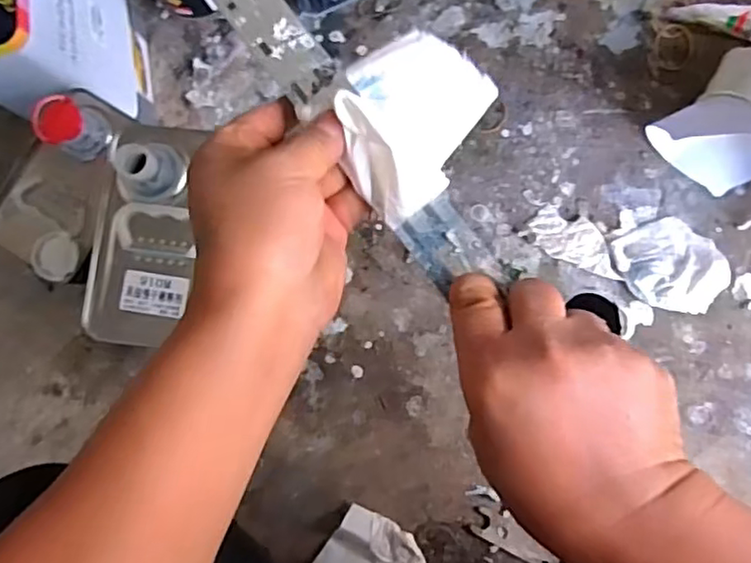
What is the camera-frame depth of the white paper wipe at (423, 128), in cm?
34.0
